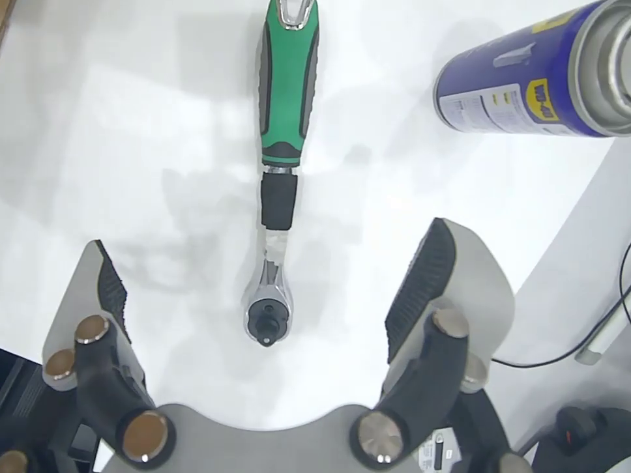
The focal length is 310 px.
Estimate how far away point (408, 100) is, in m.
0.179
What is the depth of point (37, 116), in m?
0.188
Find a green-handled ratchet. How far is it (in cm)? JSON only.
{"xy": [291, 28], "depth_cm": 14.8}
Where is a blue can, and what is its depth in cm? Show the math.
Position in the image: (549, 78)
Edges: (553, 17), (553, 134)
Size in the image = 134 - 17 = 117 px
Physical size ≈ 4.1 cm
Distance = focal length * physical size / size in the image = 310 * 4.1 / 117 = 10.9 cm
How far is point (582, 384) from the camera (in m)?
0.906
